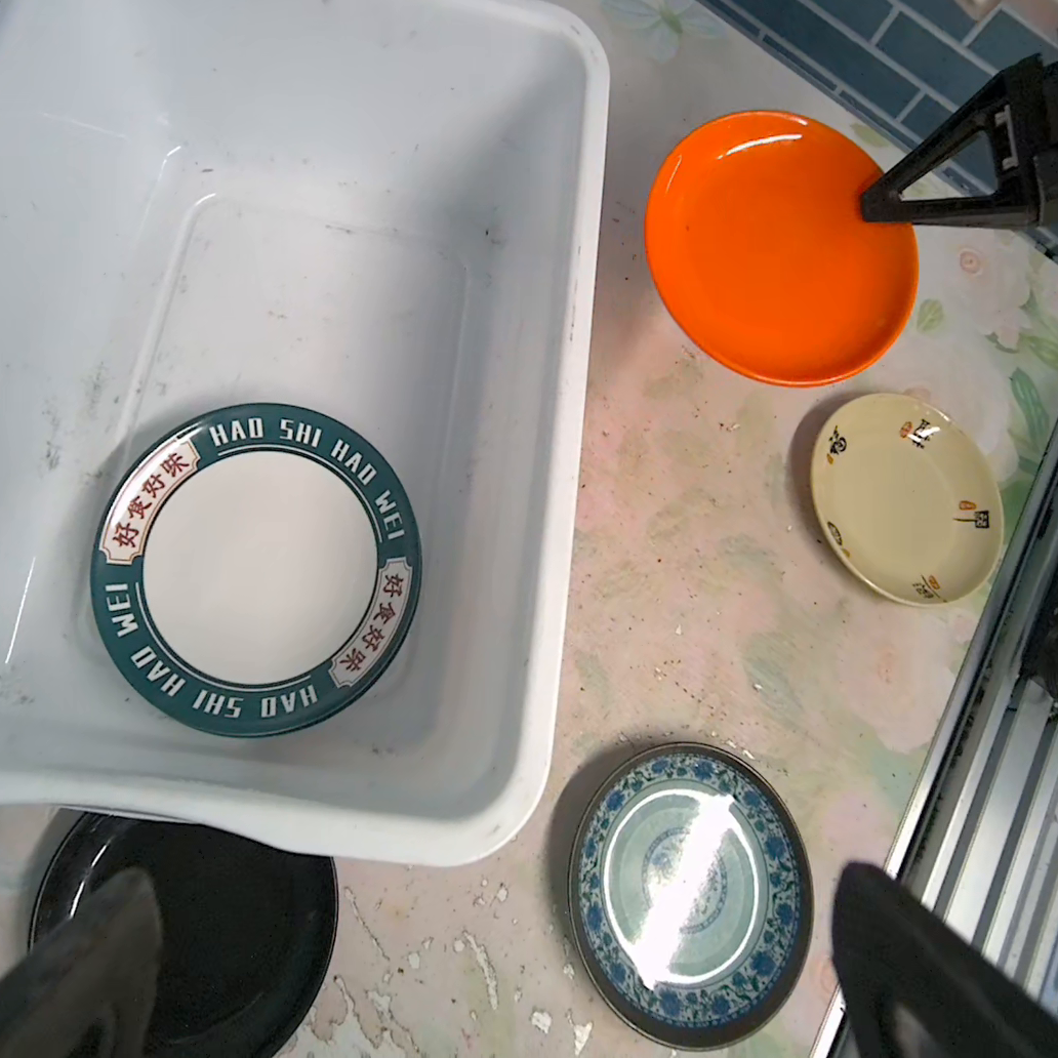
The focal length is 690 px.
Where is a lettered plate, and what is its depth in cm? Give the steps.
Pixel: (254, 577)
Endpoints: (114, 498), (401, 641)
Size in pixels = √((401 - 114)² + (641 - 498)²) = 321 px
True size ≈ 18.0 cm
Depth = focal length × true size / size in pixels = 690 × 18.0 / 321 = 38.7 cm
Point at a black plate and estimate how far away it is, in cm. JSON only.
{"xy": [247, 901], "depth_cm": 36.9}
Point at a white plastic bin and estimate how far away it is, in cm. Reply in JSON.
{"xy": [247, 179], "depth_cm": 48.7}
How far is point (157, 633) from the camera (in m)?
0.383
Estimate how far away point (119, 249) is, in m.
0.434
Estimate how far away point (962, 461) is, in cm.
51.7
